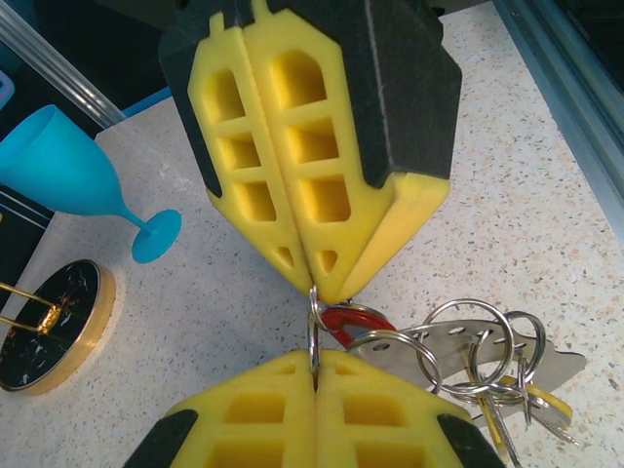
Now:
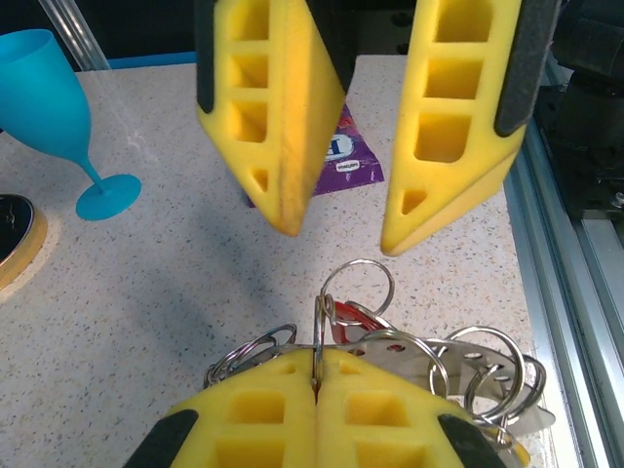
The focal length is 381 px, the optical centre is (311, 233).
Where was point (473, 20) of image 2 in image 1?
moved
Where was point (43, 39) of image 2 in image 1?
[48, 115]
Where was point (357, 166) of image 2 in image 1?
hidden
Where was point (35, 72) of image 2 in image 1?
[52, 146]
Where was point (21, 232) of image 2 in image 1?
[94, 291]
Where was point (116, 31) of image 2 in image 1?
[120, 82]
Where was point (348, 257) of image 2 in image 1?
hidden
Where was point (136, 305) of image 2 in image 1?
[207, 328]
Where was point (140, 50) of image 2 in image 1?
[146, 90]
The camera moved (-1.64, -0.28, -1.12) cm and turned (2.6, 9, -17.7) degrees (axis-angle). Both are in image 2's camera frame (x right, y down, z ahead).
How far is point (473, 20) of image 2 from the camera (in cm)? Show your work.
In image 1: it moved, so can't triangulate
Estimated depth ≈ 7.7 cm
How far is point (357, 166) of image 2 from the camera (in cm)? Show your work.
In image 1: hidden, so can't triangulate
Estimated depth ≈ 37.4 cm
